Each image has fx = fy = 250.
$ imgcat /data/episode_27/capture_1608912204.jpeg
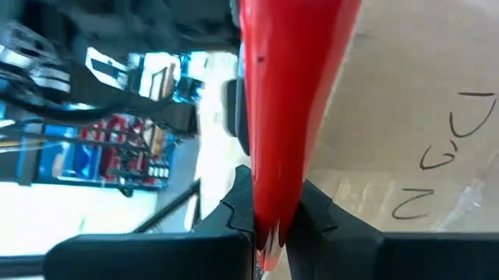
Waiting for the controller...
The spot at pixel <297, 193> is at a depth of 0.069 metres.
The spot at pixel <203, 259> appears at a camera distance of 0.036 metres.
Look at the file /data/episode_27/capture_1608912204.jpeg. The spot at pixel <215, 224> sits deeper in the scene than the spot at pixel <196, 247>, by 0.026 metres.
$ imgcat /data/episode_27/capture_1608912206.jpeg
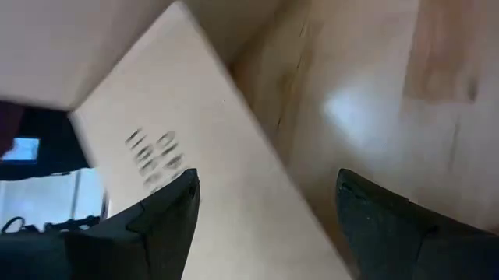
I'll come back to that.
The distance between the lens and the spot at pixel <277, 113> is 0.261 metres.
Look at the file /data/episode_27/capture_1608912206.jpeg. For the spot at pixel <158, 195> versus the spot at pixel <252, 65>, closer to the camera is the spot at pixel <158, 195>.
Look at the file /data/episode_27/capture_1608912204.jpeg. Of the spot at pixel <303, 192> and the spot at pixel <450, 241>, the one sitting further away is the spot at pixel <303, 192>.
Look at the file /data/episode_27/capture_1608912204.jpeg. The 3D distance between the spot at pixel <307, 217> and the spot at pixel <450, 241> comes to 0.035 metres.
